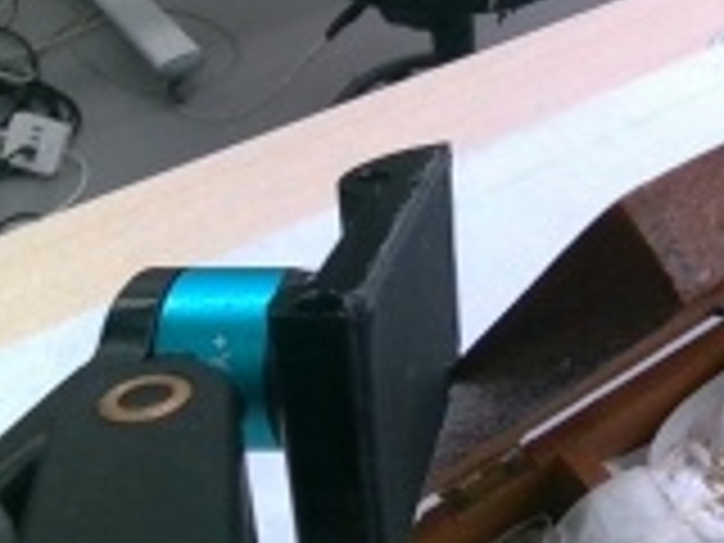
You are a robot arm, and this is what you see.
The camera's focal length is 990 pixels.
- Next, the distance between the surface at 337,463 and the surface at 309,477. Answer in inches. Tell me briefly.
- 0.1 inches or so.
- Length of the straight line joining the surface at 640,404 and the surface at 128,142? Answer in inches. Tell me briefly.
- Around 52.9 inches, point to point.
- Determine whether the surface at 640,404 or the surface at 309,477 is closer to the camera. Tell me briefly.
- Closer: the surface at 309,477
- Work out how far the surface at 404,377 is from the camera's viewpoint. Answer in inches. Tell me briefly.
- Roughly 3.6 inches.
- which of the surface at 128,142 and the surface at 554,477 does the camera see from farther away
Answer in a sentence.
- The surface at 128,142 lies farther out.
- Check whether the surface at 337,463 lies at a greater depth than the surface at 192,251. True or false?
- false
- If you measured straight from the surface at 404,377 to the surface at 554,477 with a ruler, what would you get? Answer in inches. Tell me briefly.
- 6.7 inches
